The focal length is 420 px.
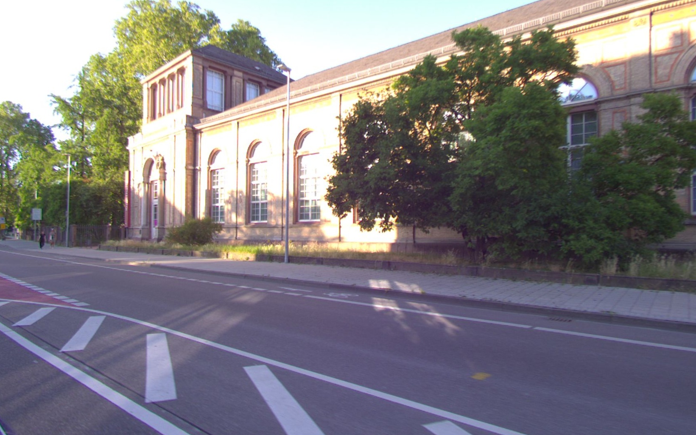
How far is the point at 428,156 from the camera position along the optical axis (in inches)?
609

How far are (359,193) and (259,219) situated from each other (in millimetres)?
16997

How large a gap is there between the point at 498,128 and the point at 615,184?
3.93 m

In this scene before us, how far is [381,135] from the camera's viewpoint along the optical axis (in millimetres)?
14140

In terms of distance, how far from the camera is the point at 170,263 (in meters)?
20.5

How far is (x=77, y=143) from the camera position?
54.0m

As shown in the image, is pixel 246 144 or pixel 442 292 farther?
pixel 246 144

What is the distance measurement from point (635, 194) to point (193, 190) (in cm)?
3013

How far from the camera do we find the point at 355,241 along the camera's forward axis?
23.9 metres

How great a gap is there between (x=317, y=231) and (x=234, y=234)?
817cm

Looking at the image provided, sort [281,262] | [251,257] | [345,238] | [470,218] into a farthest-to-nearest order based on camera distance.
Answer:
[345,238], [251,257], [281,262], [470,218]

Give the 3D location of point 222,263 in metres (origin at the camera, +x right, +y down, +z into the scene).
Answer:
(-5.90, 2.10, 19.61)

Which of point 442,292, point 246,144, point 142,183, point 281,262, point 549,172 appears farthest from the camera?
point 142,183

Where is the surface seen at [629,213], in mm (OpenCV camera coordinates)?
(7590, -90, 11634)

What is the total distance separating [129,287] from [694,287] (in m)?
14.7

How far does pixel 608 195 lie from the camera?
1235 centimetres

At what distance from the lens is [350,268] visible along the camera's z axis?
16.4 meters

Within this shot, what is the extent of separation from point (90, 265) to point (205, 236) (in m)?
7.22

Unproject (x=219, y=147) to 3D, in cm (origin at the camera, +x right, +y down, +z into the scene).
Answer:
(-1003, -528, 3260)

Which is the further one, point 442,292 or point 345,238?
point 345,238

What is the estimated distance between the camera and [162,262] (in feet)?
68.9

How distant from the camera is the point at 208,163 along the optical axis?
33.6 metres

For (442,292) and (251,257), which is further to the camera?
(251,257)
